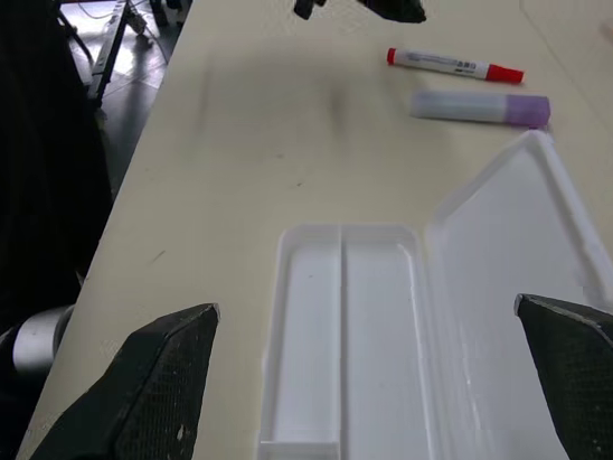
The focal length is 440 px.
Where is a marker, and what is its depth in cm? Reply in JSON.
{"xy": [478, 69], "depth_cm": 41.3}
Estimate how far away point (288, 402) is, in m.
0.230
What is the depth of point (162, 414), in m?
0.070
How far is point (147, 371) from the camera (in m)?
0.067
